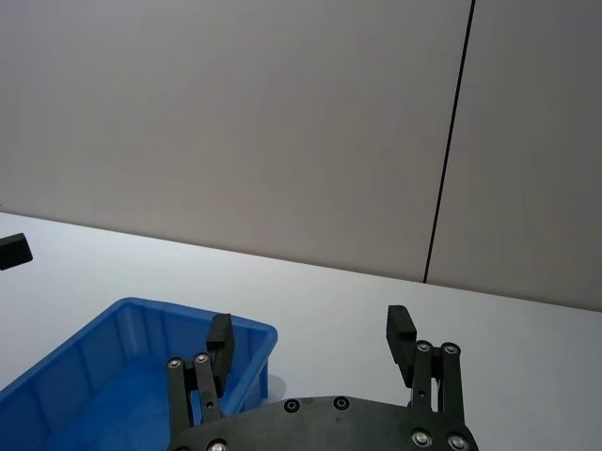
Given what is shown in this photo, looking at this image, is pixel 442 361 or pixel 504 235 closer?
pixel 442 361

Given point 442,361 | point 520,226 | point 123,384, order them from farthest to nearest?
point 520,226, point 123,384, point 442,361

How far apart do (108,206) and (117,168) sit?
8.3 centimetres

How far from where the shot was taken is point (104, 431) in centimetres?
32.6

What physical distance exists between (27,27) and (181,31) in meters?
0.278

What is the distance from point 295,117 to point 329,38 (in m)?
0.113

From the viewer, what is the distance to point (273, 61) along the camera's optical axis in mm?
514

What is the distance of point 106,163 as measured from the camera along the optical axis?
0.656 meters

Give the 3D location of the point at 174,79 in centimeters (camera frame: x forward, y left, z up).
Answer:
(56.2, 19.1, 22.4)

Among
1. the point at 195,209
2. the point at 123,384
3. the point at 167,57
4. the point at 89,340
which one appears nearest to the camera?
the point at 89,340

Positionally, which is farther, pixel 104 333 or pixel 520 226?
pixel 520 226

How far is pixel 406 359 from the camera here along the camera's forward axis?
14.2cm

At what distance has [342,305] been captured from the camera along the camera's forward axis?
1.662 feet

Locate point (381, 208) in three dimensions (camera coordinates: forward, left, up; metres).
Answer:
(0.547, -0.120, 0.026)

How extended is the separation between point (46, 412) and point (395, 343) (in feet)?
1.034

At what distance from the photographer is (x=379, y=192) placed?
1.768 feet

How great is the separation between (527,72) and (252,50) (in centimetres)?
35.0

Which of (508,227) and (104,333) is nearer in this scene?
(104,333)

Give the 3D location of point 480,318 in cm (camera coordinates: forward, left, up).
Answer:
(48.4, -23.7, -12.3)

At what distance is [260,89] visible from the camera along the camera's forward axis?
53.2cm

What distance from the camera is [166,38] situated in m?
0.545

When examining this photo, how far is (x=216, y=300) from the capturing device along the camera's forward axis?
513 mm

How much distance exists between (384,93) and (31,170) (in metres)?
0.676
